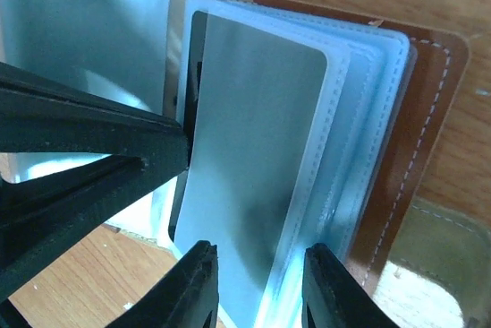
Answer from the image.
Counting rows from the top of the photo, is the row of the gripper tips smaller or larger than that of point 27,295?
smaller
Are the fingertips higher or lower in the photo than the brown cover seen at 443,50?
lower
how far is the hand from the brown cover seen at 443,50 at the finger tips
~6.9 cm
